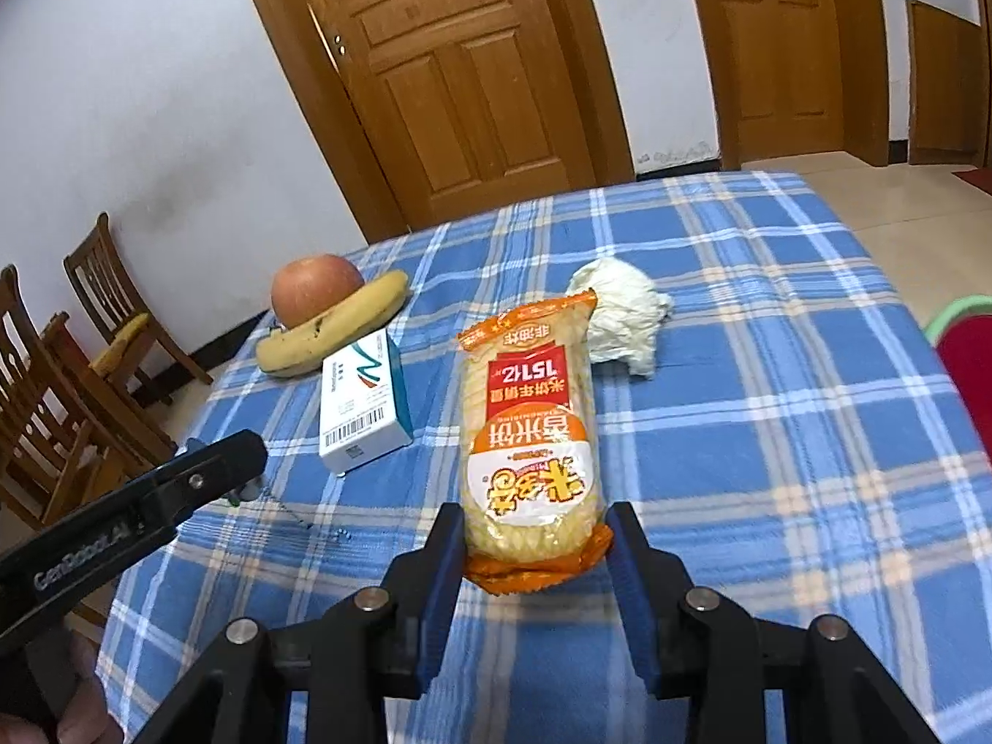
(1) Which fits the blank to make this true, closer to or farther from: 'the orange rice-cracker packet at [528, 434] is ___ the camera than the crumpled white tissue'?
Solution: closer to
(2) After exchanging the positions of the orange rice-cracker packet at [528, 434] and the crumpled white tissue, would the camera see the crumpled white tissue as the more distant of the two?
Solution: no
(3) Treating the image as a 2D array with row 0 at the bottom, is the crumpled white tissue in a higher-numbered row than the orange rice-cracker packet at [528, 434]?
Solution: yes
